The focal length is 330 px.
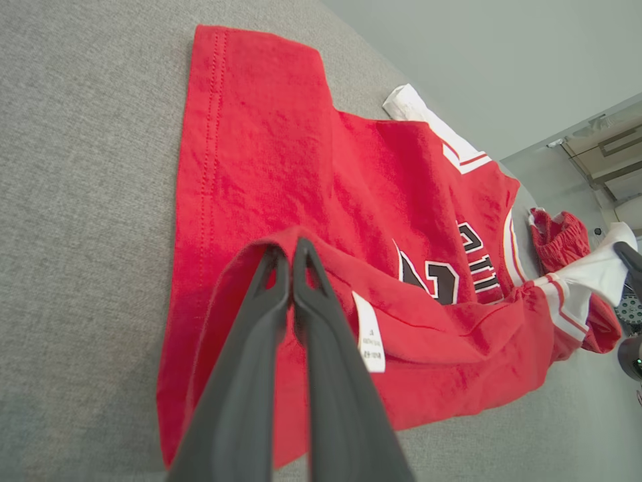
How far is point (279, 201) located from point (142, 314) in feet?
0.278

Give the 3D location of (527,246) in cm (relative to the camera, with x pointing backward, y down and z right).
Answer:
(-44.4, 0.7, 26.0)

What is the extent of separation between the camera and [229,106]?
16.5cm

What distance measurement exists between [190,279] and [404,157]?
0.179m

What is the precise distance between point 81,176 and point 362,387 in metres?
0.130

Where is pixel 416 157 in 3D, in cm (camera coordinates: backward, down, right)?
(-24.3, -6.0, 6.9)

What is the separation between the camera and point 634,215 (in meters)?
3.207

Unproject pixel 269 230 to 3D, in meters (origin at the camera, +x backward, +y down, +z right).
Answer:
(-0.165, -0.005, -0.026)

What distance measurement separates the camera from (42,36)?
0.395 ft

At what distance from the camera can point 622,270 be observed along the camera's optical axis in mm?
285

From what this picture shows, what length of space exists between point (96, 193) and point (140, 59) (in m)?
0.076

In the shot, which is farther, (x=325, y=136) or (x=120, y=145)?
(x=325, y=136)

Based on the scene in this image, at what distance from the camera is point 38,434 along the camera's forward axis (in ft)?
0.327

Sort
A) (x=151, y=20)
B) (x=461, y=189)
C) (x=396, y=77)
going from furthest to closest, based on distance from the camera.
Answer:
(x=396, y=77)
(x=461, y=189)
(x=151, y=20)

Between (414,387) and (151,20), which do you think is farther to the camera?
(414,387)

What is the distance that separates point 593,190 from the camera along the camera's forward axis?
128.58 inches

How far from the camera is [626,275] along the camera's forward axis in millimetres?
286

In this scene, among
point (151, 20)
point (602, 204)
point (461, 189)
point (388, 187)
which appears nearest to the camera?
point (151, 20)

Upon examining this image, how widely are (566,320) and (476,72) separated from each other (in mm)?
587

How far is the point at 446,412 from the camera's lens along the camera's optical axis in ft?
0.722

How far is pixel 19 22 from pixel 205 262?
13.1 centimetres

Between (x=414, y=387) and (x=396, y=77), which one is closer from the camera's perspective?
(x=414, y=387)

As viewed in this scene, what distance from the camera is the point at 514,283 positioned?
12.96 inches
